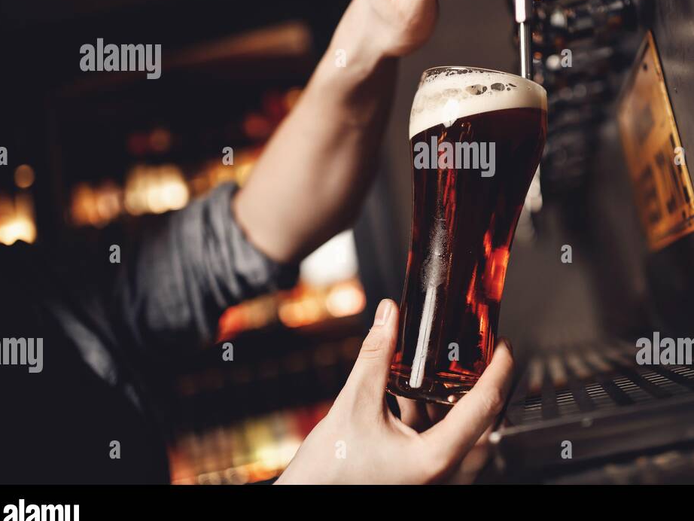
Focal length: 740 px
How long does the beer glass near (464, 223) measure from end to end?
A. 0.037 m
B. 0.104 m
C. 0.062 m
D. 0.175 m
D
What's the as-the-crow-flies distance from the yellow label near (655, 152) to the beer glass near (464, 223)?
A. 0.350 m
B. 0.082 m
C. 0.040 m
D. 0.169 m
D
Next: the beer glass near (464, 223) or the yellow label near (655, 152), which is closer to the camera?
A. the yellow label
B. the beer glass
B
